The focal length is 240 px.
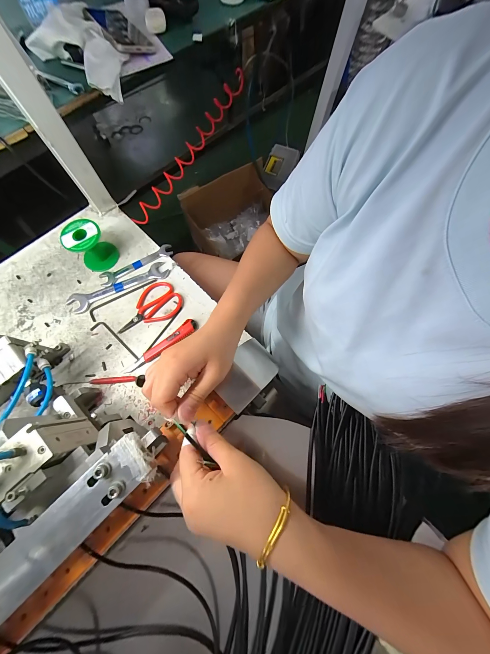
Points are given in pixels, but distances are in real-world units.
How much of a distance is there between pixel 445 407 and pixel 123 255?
1.852 ft

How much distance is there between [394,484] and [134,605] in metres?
0.317

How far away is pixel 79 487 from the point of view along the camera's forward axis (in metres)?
0.205

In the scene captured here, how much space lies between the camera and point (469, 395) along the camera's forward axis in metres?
0.166

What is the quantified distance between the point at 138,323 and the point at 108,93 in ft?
1.429

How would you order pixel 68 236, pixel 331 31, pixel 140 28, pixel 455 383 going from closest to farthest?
pixel 455 383, pixel 68 236, pixel 140 28, pixel 331 31

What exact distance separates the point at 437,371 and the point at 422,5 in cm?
108.6

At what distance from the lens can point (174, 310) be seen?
18.57 inches

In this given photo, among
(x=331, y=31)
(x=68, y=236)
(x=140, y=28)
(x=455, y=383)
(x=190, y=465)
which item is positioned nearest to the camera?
(x=455, y=383)

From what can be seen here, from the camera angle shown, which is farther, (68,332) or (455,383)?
(68,332)

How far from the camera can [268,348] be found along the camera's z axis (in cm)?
50.4

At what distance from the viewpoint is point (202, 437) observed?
0.232 meters

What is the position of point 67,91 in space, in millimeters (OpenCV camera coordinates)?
(-322, -425, 435)

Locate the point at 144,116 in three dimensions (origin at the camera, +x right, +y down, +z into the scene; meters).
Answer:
(-0.713, -1.502, 1.712)

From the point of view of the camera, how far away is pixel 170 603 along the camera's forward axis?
0.250 meters

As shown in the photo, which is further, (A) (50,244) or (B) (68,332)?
(A) (50,244)

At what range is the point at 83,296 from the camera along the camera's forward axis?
0.469m

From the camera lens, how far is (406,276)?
0.181 meters

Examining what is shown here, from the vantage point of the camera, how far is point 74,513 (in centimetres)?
20.0

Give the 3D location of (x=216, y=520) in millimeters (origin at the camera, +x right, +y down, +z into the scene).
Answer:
(-21, 142, 176)

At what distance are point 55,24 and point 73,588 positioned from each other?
2.806 feet

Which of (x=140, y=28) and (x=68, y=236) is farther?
(x=140, y=28)

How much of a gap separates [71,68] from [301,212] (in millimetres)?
558
